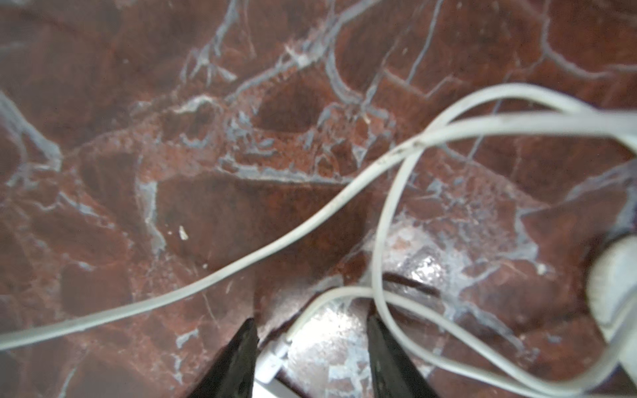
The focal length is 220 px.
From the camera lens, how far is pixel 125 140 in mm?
87

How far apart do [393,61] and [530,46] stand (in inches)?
1.66

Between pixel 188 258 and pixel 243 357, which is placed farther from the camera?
pixel 188 258

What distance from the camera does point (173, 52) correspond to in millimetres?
79

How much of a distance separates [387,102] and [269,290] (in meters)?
0.083

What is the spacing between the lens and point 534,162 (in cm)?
7.8

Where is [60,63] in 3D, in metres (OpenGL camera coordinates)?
(-0.093, 0.048, -0.083)

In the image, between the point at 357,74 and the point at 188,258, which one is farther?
the point at 188,258

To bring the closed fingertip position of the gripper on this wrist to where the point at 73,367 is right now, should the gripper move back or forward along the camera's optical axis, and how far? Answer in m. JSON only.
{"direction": "forward", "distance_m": 0.020}

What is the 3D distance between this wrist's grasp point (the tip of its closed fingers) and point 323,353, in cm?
1.6

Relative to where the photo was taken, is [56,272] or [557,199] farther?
[56,272]

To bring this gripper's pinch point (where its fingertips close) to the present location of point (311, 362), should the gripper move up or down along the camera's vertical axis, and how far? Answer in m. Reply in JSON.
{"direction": "down", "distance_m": 0.019}

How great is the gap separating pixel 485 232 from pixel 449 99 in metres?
0.048

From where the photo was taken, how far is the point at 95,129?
0.087m

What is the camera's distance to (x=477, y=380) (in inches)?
3.86

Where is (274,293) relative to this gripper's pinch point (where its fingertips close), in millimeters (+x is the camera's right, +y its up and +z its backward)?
(-16, 13, -1)

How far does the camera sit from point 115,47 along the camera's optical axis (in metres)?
0.080

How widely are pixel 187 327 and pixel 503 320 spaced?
137 millimetres

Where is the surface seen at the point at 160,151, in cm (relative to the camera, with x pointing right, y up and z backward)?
(-5.8, 1.8, -8.7)

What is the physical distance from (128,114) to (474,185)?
131mm

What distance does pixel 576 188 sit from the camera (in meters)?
0.078

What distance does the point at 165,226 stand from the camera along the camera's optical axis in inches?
3.69

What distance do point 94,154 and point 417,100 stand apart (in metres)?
0.125

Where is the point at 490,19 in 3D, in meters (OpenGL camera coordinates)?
(0.056, 0.053, -0.070)

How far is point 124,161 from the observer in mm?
89
